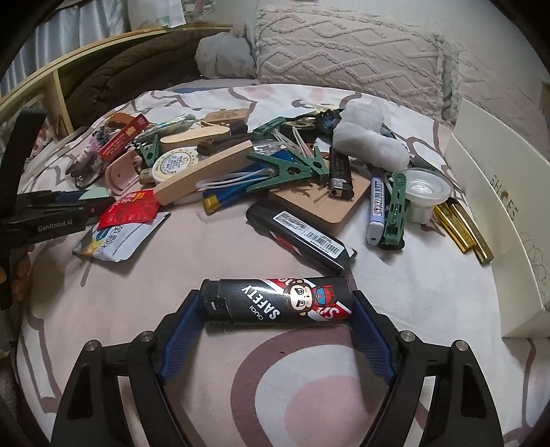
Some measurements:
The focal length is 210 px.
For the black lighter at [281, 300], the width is 2.3cm.
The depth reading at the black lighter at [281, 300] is 10.0cm.
